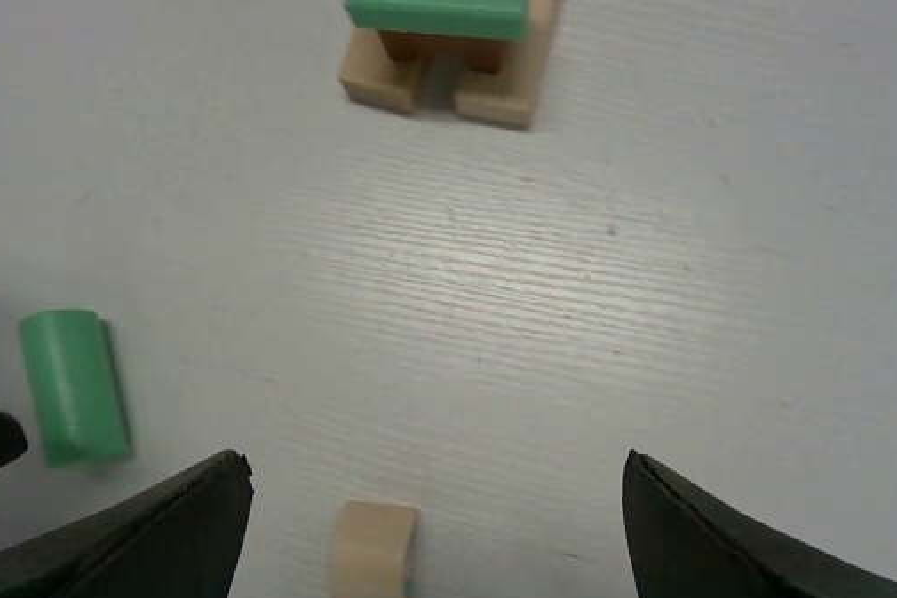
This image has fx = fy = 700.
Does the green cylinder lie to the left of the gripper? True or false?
True
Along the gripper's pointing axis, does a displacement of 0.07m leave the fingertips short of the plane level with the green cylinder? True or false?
True
